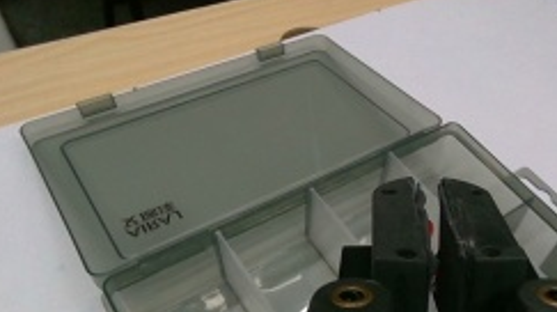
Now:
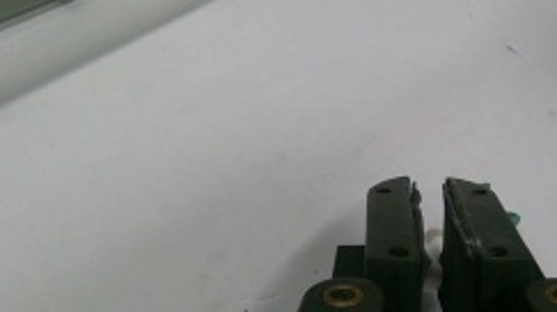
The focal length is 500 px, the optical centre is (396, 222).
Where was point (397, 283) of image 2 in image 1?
on the gripper
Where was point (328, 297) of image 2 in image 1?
on the gripper
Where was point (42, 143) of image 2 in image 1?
out of view
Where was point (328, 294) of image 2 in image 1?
on the gripper
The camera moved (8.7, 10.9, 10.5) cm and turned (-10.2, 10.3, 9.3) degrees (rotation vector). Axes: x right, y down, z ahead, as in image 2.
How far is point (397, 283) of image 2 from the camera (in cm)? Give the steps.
Same point in image 1: it moves with the camera, so can't triangulate
Depth by eye ≈ 7.5 cm
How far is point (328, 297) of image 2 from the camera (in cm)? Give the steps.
Same point in image 1: it moves with the camera, so can't triangulate
Depth by eye ≈ 6.9 cm
